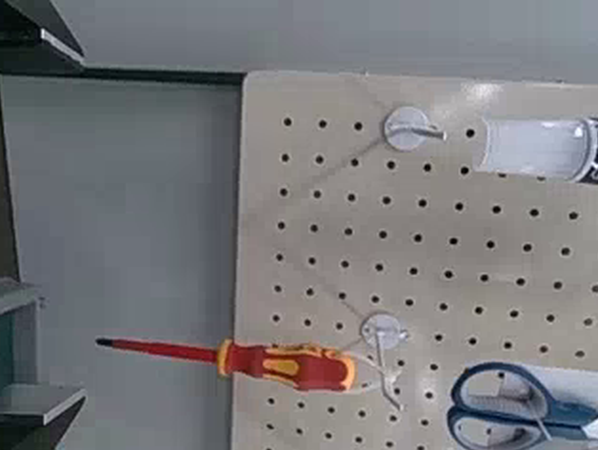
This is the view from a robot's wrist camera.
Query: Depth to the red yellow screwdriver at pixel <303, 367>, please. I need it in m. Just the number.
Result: 0.291
